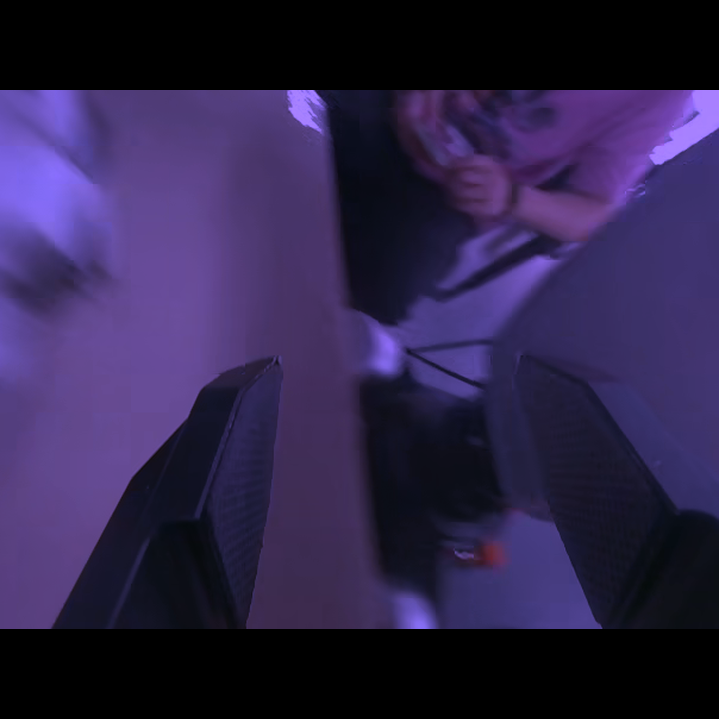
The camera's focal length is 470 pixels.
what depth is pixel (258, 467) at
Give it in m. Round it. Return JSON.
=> {"estimate_m": 0.08}
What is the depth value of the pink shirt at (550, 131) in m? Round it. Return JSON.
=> {"estimate_m": 0.80}
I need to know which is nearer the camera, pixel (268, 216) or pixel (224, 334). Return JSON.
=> {"estimate": "pixel (224, 334)"}
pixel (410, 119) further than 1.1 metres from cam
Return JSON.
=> {"estimate": false}
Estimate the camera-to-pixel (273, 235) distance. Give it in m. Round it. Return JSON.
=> {"estimate_m": 0.25}
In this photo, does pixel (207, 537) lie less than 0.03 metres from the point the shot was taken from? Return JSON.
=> {"estimate": false}
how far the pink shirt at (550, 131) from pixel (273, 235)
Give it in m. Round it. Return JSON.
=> {"estimate_m": 0.75}
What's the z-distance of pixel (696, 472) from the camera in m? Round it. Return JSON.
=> {"estimate_m": 0.06}
